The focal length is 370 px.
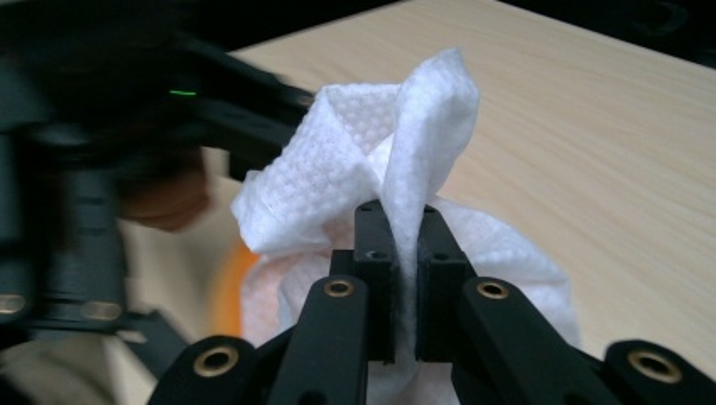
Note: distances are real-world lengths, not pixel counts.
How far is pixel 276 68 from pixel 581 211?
0.356 m

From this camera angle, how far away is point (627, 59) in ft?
1.364

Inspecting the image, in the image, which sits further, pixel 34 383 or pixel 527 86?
pixel 527 86

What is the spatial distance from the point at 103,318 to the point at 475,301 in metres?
0.100

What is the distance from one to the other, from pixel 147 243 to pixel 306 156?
0.701 ft

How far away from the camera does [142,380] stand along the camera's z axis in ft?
0.642

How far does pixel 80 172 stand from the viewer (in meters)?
0.113

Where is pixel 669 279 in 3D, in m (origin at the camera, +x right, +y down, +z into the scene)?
(0.191, 0.047, 0.223)

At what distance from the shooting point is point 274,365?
0.201ft

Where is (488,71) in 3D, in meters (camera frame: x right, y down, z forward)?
(0.148, -0.147, 0.412)

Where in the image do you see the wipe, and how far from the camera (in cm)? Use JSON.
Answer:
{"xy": [380, 159], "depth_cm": 9.8}

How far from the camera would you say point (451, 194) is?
0.281 m

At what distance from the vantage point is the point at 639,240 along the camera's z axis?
244 mm

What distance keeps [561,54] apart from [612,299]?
0.330 metres

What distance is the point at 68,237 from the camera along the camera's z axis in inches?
4.58

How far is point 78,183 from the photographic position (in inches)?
4.40

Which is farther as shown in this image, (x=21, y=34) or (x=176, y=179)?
(x=176, y=179)

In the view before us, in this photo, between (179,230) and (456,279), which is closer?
(456,279)
